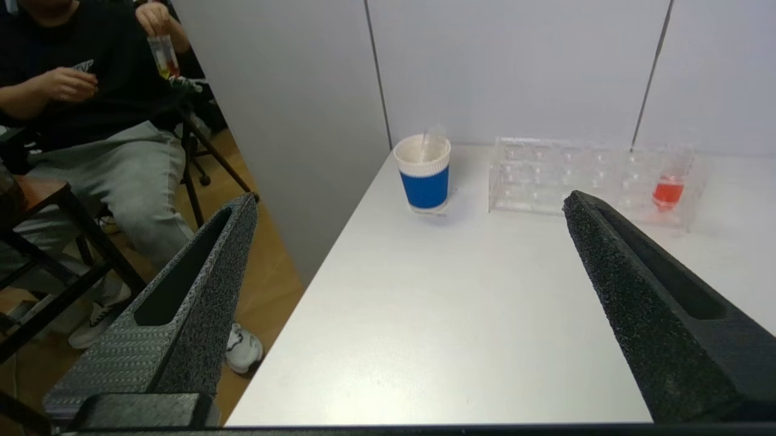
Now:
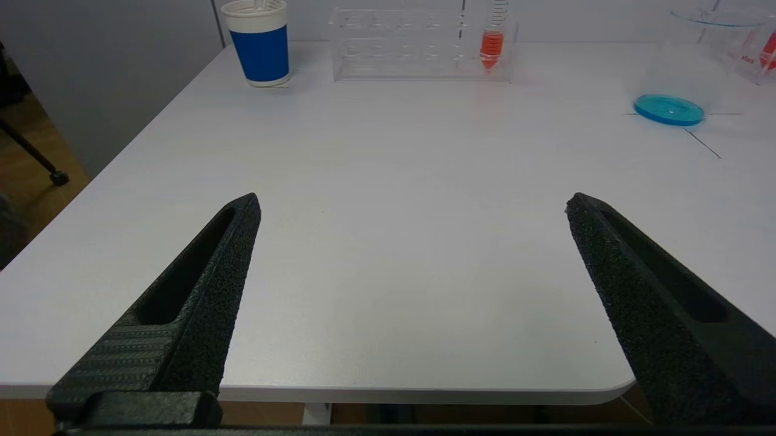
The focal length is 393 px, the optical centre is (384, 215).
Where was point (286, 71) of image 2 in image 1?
[444, 197]
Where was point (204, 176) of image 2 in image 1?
[368, 327]
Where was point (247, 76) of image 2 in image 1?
[410, 203]
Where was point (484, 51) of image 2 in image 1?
[657, 196]
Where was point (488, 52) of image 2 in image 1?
[663, 198]
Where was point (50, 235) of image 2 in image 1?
[261, 370]
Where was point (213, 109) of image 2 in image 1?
[379, 238]
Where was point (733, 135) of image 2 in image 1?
out of view
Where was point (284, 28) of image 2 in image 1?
[445, 169]
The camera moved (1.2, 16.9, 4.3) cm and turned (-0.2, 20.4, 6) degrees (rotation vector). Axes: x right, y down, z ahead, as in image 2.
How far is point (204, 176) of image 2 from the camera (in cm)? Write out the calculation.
Match in image 1: (368, 327)
Lens distortion: small
With the camera's turn undone = (368, 327) rotated by (0.2, -20.4, -6) degrees = (233, 343)
Parallax in y = 343 - 176 = 167 px
Pixels from centre = 343 - 215 = 128 px
Depth = (focal length * move down - pixels from centre * move ahead) / parallax = (393 * 16.9 - 128 * 4.3) / 167 = (6641.7 - 550.4) / 167 = 6091.3 / 167 = 36.5 cm
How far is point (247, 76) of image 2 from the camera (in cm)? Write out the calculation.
Match in image 1: (410, 203)
Lens distortion: small
With the camera's turn undone = (410, 203) rotated by (0.2, -20.4, -6) degrees = (265, 206)
Parallax in y = 206 - 76 = 130 px
Pixels from centre = 206 - 215 = -9 px
Depth = (focal length * move down - pixels from centre * move ahead) / parallax = (393 * 16.9 - (-9) * 4.3) / 130 = (6641.7 - (-38.7)) / 130 = 6680.4 / 130 = 51.4 cm
